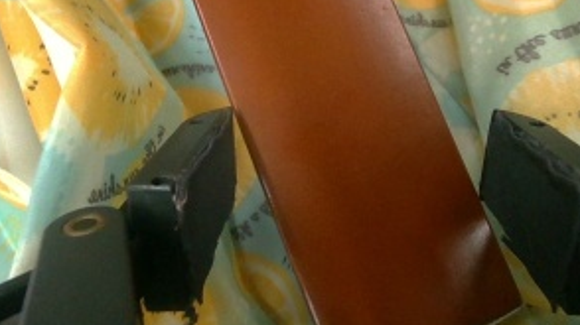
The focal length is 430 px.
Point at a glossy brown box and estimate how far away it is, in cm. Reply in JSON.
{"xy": [399, 268], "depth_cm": 8.9}
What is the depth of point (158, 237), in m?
0.069
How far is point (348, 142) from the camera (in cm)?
9.3
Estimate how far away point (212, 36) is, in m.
0.096
